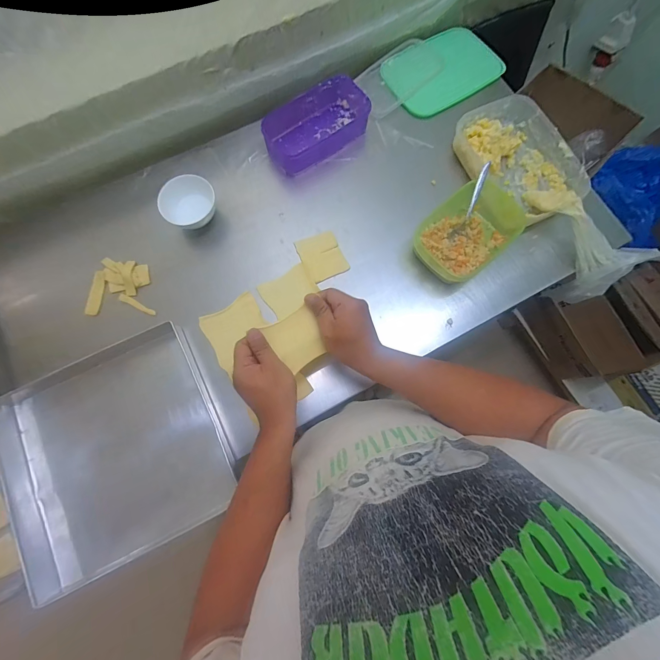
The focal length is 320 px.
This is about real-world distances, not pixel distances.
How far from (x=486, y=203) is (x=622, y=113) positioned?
1.866ft

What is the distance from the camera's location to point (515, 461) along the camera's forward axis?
24.3 cm

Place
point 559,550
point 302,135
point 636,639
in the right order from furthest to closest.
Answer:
point 302,135 → point 559,550 → point 636,639

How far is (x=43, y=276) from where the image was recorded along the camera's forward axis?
0.611 meters

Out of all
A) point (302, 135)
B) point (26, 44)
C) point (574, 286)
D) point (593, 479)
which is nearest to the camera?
point (593, 479)

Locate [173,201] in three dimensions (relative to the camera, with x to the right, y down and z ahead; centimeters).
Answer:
(-28.0, -23.0, 56.5)

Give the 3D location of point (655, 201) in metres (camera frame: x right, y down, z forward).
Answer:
(1.114, -0.439, 1.080)

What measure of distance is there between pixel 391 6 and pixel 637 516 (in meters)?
0.886

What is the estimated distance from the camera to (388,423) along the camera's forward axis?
392mm

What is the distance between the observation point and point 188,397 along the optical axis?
0.541 meters

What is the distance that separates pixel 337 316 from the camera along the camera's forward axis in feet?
1.369

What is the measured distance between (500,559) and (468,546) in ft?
0.069

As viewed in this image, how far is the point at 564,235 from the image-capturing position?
591mm

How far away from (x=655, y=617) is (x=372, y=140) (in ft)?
2.419

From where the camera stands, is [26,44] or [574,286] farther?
[574,286]

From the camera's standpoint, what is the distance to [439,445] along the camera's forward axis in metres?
0.317

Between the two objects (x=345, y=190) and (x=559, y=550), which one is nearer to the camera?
(x=559, y=550)

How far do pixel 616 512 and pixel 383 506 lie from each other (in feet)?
0.501

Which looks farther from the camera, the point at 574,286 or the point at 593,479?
the point at 574,286

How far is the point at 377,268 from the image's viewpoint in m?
0.599

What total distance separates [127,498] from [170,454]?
0.088m

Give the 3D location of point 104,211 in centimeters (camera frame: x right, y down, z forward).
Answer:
(-46.0, -24.1, 64.3)

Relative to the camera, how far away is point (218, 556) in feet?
1.171
